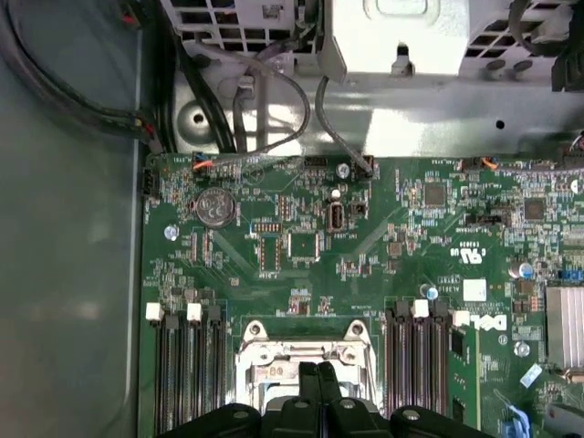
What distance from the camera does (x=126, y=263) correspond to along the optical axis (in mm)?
185

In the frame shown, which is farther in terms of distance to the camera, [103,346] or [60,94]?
[103,346]

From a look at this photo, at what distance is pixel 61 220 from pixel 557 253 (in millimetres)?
247

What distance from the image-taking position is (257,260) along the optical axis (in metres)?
0.199

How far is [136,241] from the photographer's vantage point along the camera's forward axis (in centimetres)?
19.4

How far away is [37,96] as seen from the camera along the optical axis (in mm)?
115

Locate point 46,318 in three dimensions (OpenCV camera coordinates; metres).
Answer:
(-0.084, 0.032, 0.122)

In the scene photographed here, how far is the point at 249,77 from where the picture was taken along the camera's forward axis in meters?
0.216

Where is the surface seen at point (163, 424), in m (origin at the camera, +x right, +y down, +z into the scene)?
(-0.068, 0.107, 0.190)

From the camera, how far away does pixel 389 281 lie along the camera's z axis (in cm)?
20.0

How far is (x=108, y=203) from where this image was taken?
6.52 inches

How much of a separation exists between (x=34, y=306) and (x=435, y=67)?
15.6 cm

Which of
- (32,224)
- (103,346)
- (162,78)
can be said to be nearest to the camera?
(32,224)

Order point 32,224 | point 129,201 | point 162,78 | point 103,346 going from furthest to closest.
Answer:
point 162,78
point 129,201
point 103,346
point 32,224

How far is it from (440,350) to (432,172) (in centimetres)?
9.8

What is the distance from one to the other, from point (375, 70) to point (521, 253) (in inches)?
5.78

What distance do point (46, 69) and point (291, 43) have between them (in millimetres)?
122

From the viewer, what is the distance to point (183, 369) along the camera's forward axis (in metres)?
0.192

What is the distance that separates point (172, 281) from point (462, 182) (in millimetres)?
172

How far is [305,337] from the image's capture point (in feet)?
0.647

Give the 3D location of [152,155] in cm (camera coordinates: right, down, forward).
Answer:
(-7.7, -3.8, 20.0)

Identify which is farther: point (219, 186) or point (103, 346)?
point (219, 186)
